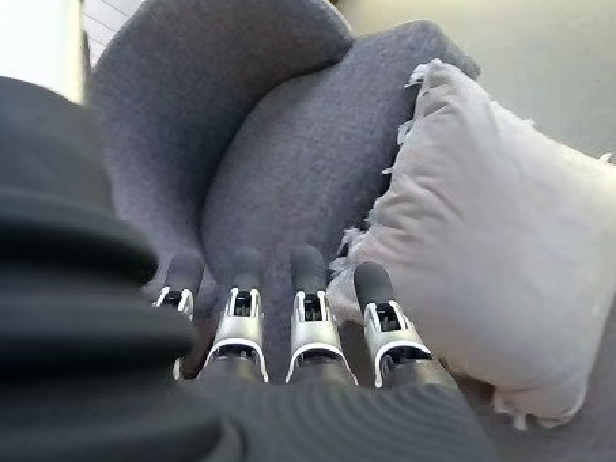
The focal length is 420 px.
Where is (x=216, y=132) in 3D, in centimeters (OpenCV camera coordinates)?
(-23.4, -25.0, 104.2)

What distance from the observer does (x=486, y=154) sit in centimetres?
55.2

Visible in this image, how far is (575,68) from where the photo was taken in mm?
828

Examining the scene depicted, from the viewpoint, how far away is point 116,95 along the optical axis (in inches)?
38.34

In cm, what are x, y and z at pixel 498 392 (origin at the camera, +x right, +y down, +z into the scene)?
(25.9, 21.8, 66.9)

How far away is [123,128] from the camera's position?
974 mm

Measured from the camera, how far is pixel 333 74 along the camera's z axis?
753mm

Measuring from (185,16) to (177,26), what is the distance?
0.042m

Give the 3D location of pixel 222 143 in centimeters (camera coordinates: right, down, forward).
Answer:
(-22.2, -22.5, 105.7)

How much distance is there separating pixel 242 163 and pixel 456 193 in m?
0.486

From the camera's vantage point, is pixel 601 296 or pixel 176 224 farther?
pixel 176 224

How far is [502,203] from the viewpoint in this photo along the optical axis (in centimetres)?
55.1

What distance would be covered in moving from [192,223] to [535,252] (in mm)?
677

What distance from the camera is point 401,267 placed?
0.560 metres

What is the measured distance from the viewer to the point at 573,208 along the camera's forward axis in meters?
0.576

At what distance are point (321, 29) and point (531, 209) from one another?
0.449 meters

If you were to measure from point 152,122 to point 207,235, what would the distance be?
1.110 ft

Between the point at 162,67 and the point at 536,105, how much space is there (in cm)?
81.1

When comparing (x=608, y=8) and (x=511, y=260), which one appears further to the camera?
(x=608, y=8)

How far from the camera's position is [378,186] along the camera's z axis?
638 millimetres

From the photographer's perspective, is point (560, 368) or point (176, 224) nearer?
point (560, 368)
